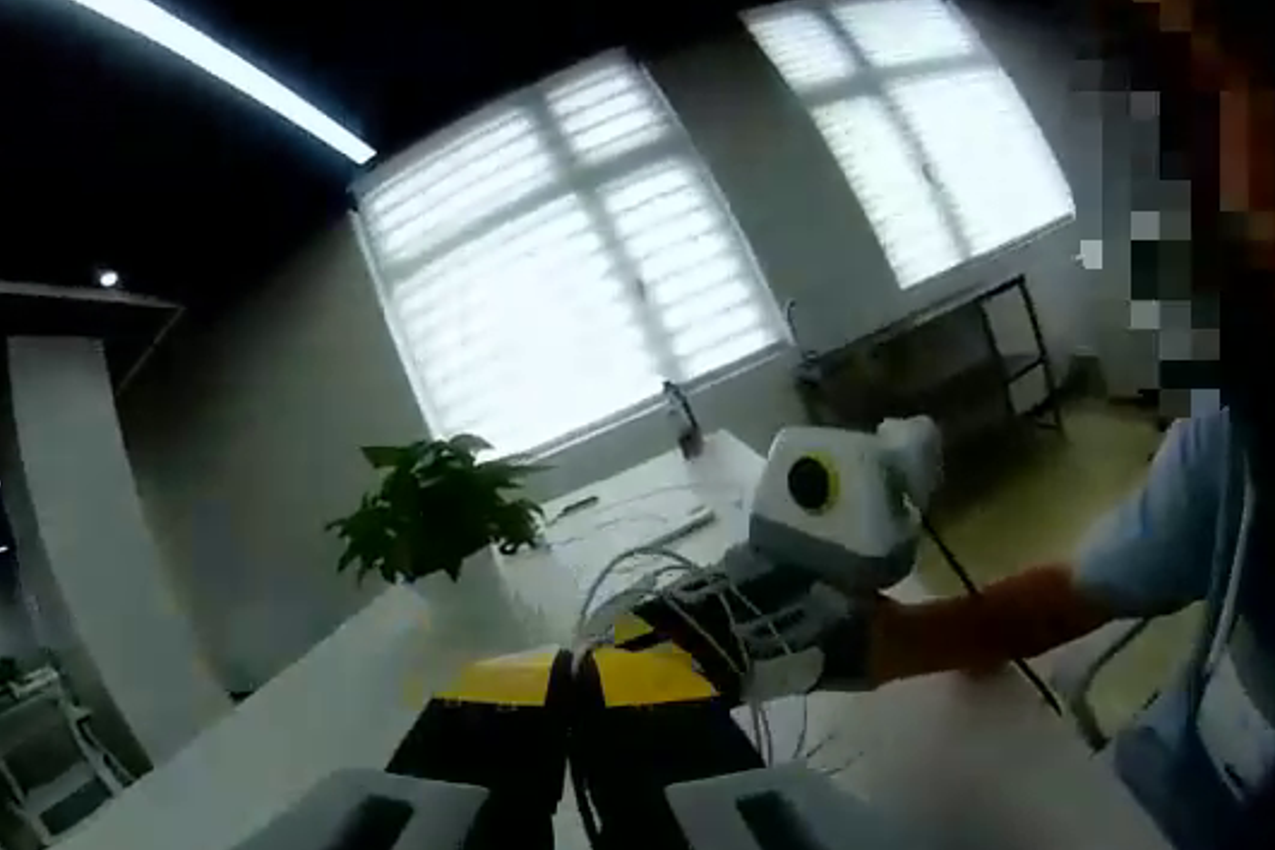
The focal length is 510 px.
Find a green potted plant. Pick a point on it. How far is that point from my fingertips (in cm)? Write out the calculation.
Where the fingertips would meet: pixel (554, 611), depth ≈ 12.4 cm
Green potted plant: pixel (445, 505), depth ≈ 81.2 cm
Ahead = object depth − fingertip depth = 81.2 − 12.4 = 68.8 cm
Right of the fingertips ≈ -19.2 cm
Down from the fingertips ≈ 9.8 cm
Distance = √(ahead² + right² + down²) = √(68.8² + (-19.2)² + 9.8²) = 72.1 cm
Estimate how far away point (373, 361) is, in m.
2.52
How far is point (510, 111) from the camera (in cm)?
240.5
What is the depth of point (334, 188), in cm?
251.8
